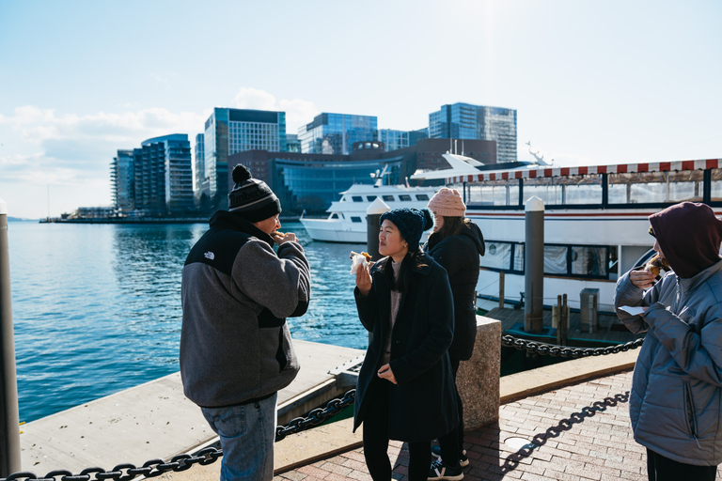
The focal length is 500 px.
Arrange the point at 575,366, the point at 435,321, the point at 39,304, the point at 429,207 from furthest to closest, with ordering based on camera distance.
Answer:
the point at 39,304, the point at 575,366, the point at 429,207, the point at 435,321

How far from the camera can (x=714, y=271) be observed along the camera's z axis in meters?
2.35

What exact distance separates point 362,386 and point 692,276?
6.21 feet

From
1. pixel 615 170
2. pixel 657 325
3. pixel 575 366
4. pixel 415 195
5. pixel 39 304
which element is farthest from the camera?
pixel 415 195

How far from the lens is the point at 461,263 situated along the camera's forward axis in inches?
147

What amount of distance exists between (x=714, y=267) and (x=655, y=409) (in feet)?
2.41

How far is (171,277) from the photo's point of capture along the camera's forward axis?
35500mm

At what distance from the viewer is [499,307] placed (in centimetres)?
1397

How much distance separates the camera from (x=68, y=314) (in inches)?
918

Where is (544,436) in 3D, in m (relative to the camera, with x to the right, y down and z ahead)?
(1.65, 1.76, 4.45)

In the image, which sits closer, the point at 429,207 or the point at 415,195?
the point at 429,207

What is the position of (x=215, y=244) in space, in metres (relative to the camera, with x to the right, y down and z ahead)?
(-0.71, 0.02, 2.42)

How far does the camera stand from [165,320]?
21453 mm

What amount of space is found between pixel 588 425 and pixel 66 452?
6.22 metres

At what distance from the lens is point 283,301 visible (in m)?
2.43

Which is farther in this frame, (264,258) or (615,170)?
(615,170)

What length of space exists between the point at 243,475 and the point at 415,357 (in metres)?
1.10

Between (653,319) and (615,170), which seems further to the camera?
(615,170)

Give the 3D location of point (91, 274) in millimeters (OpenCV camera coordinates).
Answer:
(-21134, 2692, 39000)

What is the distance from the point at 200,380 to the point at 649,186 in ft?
42.6

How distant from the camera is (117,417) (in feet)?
23.9

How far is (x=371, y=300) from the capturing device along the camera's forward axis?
3.17 m

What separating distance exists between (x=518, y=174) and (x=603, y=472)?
37.3 feet
